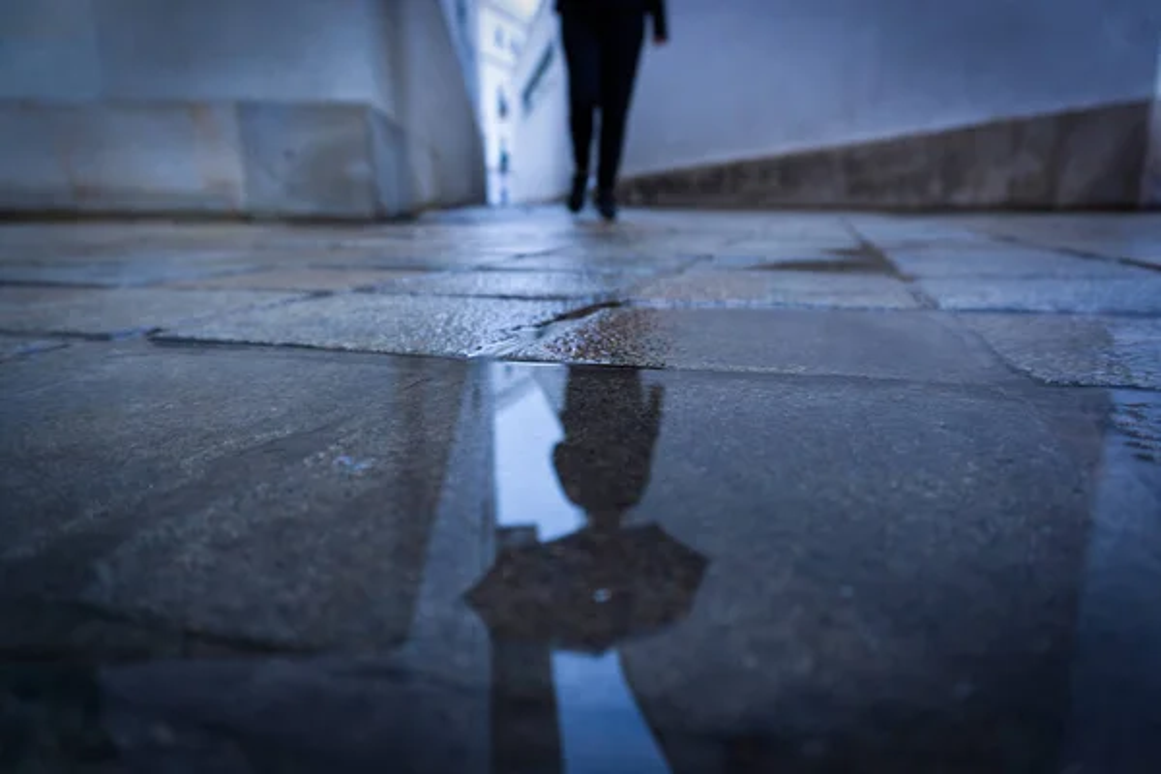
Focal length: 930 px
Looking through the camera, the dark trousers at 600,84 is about 405.1 centimeters away.
